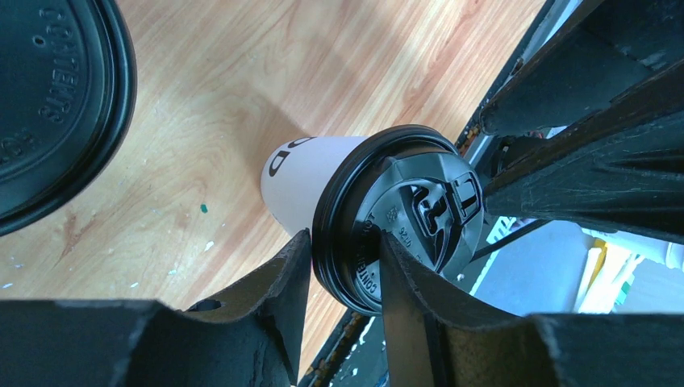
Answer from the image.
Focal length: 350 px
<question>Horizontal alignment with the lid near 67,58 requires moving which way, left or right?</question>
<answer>left</answer>
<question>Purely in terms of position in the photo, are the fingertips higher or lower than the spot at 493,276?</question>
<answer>higher</answer>
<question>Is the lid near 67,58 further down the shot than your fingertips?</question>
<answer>no</answer>
